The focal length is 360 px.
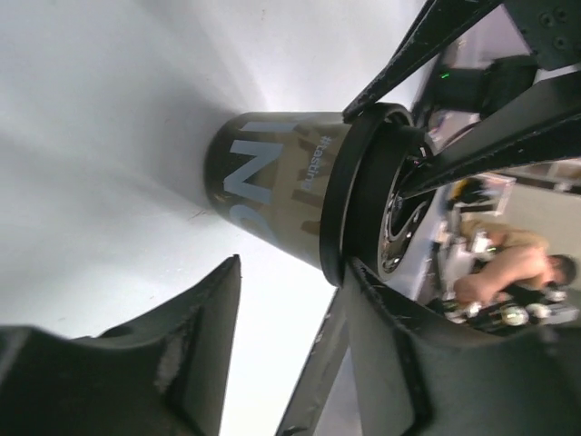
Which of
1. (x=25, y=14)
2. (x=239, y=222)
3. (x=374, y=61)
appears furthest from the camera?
(x=374, y=61)

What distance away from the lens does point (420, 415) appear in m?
0.06

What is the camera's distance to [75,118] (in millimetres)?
139

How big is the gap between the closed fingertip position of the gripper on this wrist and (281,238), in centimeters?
2.0

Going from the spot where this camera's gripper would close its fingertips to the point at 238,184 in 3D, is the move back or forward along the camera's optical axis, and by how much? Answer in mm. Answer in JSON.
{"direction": "forward", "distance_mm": 30}

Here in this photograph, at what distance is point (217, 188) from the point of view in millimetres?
193

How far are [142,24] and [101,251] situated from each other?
0.334ft

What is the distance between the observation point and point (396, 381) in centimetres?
7.0

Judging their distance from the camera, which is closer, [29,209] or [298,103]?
[29,209]

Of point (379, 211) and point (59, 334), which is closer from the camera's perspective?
point (379, 211)

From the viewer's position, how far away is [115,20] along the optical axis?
142mm

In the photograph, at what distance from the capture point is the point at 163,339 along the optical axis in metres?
0.07

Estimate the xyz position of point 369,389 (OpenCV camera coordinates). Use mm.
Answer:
(20, 45, 95)

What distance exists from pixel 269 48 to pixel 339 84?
0.10 m

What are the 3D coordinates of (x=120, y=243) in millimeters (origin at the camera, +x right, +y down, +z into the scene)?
(-83, 11, 168)

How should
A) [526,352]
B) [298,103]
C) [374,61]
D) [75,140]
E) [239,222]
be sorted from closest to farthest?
1. [526,352]
2. [75,140]
3. [239,222]
4. [298,103]
5. [374,61]

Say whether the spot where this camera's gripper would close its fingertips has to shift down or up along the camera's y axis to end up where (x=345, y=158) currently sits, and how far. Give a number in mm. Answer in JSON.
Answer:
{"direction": "up", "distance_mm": 42}

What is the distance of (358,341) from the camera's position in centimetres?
10.8

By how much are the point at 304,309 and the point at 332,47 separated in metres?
0.24

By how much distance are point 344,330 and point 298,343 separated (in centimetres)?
12.4

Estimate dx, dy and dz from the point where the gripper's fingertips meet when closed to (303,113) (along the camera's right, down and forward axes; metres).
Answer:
(0.007, -0.073, 0.032)

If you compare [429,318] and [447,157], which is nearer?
[429,318]

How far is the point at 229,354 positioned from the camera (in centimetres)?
12.2

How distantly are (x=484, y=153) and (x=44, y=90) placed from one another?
16.2 centimetres

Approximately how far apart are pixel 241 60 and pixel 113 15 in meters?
0.08

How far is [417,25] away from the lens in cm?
12.4

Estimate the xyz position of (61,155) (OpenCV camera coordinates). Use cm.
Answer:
(-9.1, -2.6, 13.8)
